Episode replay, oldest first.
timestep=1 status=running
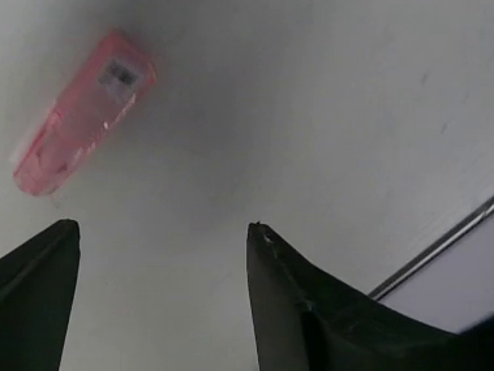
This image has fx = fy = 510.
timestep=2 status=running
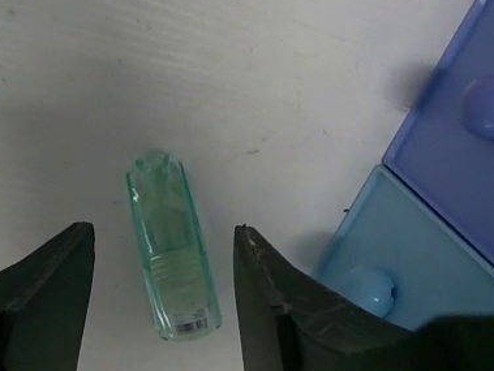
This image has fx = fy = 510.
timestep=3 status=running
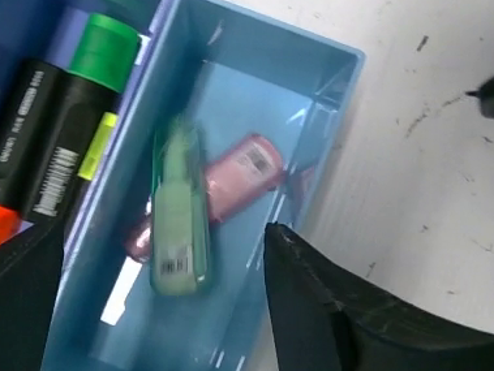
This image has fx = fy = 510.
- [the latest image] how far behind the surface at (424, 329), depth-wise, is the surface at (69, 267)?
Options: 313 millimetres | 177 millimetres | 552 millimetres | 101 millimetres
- 101 millimetres
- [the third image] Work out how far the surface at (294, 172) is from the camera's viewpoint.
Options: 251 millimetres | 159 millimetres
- 251 millimetres
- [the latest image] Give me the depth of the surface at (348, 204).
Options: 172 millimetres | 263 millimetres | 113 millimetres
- 263 millimetres
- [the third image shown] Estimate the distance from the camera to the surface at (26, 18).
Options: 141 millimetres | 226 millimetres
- 226 millimetres
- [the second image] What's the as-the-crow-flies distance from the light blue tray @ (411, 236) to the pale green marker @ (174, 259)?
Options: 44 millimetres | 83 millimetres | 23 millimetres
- 83 millimetres
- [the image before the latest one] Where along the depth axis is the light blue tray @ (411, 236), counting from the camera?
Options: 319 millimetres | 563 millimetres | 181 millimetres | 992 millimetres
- 181 millimetres
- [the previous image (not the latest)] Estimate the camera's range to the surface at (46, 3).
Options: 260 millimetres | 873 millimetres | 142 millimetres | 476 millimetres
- 142 millimetres
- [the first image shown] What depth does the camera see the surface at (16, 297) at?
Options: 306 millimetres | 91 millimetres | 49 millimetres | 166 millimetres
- 91 millimetres
